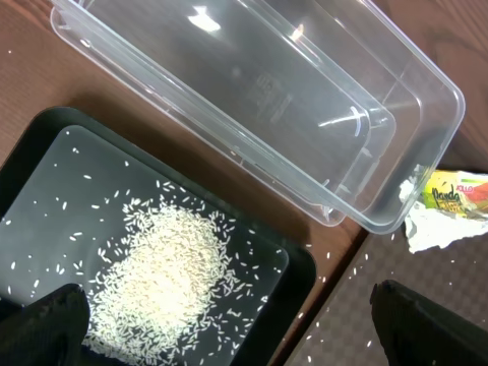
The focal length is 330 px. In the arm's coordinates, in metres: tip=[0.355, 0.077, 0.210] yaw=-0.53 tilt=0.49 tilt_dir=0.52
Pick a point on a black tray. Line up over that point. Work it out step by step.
Black tray: at (17, 229)
Going straight down, the gripper lands at: (165, 212)
Offset right in the image ≈ -0.122 m
Offset up in the image ≈ -0.012 m
Image right, in the arm's axes = (cos(yaw), sin(yaw)) = (cos(-0.53), sin(-0.53)) = (0.863, -0.506)
Image up, in the arm's axes = (-sin(yaw), cos(yaw)) = (0.506, 0.863)
Move = offset right · image right + offset up · image up = -0.122 · (0.863, -0.506) + (-0.012) · (0.506, 0.863) = (-0.111, 0.051) m
Target = tip + move = (0.355, 0.077) + (-0.111, 0.051) = (0.244, 0.128) m
Distance to move = √((-0.111)² + 0.051²) = 0.122 m
Lined up before moving (within 0.02 m)? 0.122 ≥ 0.02, so no
